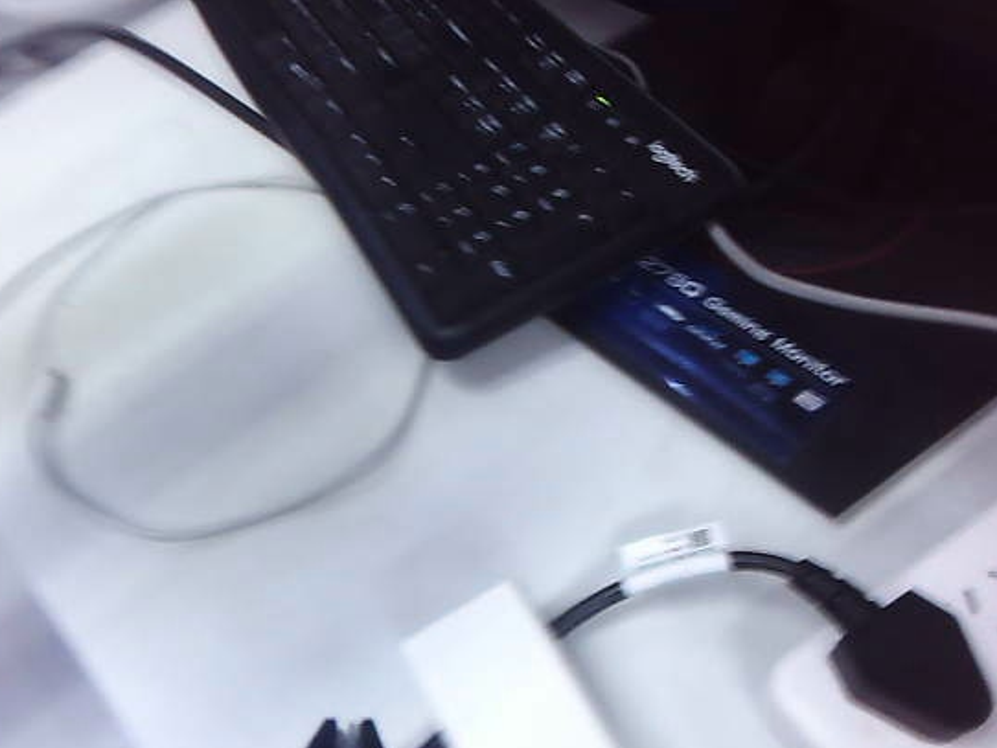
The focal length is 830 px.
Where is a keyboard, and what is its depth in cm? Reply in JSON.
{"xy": [497, 170], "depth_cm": 38.1}
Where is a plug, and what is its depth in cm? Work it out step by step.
Pixel: (905, 664)
Edge pixels: (857, 701), (968, 646)
Size in the image = sqrt((968 - 857)^2 + (701 - 646)^2) = 124 px
True size: about 3.3 cm
Distance = focal length * true size / size in the image = 830 * 3.3 / 124 = 22.1 cm
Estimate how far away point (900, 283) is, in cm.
34.5
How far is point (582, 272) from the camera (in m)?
0.342
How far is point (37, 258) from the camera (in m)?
0.456
